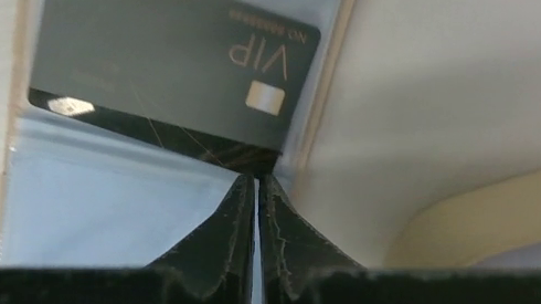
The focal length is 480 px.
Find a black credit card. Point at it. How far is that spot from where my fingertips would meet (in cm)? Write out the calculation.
Where the fingertips would meet: at (255, 183), depth ≈ 15.0 cm
Black credit card: at (170, 64), depth ≈ 15.5 cm
Ahead = object depth - fingertip depth = 15.5 - 15.0 = 0.5 cm
Right of the fingertips ≈ -2.8 cm
Down from the fingertips ≈ -3.8 cm
Distance = √(ahead² + right² + down²) = √(0.5² + (-2.8)² + (-3.8)²) = 4.7 cm
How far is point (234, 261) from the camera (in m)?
0.082
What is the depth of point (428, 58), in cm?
15.7
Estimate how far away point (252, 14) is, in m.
0.150
